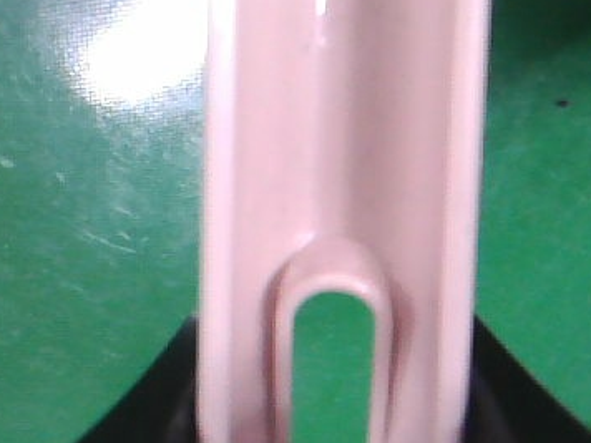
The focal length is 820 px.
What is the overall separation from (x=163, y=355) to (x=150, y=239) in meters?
0.114

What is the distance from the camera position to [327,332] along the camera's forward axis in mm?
226

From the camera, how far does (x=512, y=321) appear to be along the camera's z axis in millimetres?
218

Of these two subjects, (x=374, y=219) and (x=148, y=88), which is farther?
(x=148, y=88)

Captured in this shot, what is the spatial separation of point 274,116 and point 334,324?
0.127 metres

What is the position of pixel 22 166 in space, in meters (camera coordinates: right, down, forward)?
(-0.068, -0.014, 0.208)

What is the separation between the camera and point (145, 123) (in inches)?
7.83

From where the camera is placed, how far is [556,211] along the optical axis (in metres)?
0.198

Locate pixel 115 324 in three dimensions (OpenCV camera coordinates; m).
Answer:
(-0.050, 0.028, 0.233)

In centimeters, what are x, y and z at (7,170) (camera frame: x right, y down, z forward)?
(-7.2, -1.3, 20.9)

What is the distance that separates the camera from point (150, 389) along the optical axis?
0.317 feet

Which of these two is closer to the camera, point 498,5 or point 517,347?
point 498,5

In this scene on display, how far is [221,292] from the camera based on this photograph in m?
0.096

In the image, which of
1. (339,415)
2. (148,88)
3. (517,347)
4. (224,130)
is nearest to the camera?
(224,130)

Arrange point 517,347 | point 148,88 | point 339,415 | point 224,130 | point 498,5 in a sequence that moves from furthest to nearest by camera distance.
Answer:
point 339,415 → point 517,347 → point 148,88 → point 498,5 → point 224,130

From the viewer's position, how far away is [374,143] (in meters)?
0.108

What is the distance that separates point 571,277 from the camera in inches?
8.20

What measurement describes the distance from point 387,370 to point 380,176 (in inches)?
1.02

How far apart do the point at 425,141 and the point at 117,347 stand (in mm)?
160

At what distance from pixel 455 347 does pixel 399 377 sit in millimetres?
11

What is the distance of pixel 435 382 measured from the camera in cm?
10.1

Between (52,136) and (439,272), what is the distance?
13.3 centimetres

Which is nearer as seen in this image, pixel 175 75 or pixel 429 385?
pixel 429 385
